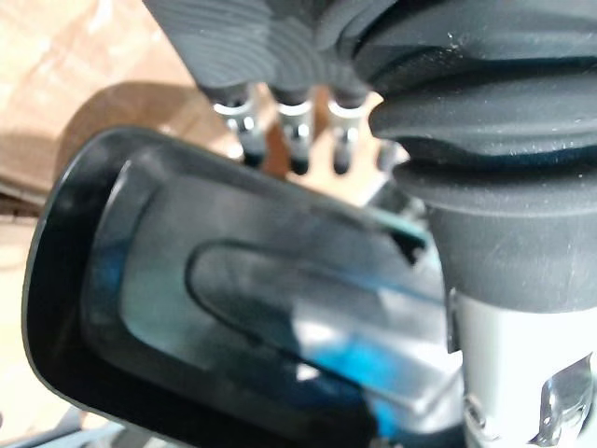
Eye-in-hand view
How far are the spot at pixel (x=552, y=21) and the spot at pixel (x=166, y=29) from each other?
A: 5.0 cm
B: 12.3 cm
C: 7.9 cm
C
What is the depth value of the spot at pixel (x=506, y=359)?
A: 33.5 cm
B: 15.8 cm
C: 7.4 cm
C
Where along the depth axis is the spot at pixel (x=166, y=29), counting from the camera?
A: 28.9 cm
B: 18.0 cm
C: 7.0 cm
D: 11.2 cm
C
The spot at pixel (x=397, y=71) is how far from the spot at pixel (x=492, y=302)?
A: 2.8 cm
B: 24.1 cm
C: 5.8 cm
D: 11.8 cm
C
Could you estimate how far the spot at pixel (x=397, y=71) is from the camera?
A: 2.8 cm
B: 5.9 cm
B
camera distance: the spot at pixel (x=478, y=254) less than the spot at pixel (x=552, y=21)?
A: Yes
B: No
B
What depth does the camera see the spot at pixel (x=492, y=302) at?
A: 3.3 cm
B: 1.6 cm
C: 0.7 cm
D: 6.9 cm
D
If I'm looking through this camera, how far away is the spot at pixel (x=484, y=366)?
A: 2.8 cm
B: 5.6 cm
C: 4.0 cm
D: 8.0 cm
D
